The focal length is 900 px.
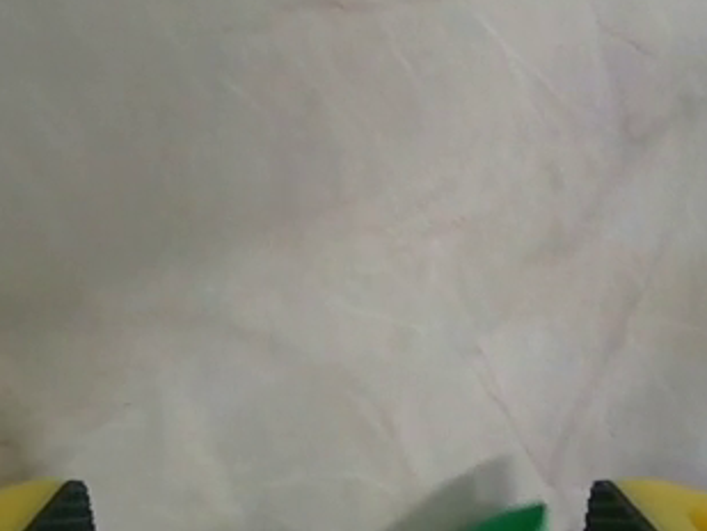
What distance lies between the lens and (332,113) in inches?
4.80

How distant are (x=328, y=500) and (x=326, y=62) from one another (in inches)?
2.46

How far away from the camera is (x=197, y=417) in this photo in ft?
0.368

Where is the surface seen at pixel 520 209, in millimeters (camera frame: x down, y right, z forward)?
(-10, 29, 160)

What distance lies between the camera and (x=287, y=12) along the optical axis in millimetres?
113

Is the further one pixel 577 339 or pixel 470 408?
pixel 577 339

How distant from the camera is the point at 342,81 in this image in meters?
0.122

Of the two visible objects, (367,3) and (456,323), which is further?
(456,323)

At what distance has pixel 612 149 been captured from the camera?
18.2 cm

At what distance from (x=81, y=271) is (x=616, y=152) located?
12.2 cm

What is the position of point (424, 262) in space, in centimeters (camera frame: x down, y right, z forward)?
(-0.1, 1.1, 14.1)

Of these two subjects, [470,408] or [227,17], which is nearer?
[227,17]

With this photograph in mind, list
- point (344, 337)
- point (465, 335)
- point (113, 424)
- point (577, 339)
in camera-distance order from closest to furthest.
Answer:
point (113, 424) → point (344, 337) → point (465, 335) → point (577, 339)

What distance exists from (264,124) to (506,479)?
0.291 feet

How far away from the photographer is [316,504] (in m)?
0.131

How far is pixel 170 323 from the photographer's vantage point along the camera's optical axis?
10.7cm

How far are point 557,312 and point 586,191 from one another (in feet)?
0.080

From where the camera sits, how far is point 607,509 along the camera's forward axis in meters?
0.090

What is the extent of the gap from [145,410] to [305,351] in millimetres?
26

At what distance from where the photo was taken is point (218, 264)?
0.364 feet

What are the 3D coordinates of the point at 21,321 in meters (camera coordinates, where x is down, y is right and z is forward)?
(0.006, -0.034, 0.093)

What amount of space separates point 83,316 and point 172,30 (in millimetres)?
34

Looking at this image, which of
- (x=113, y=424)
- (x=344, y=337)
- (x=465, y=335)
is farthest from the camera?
(x=465, y=335)
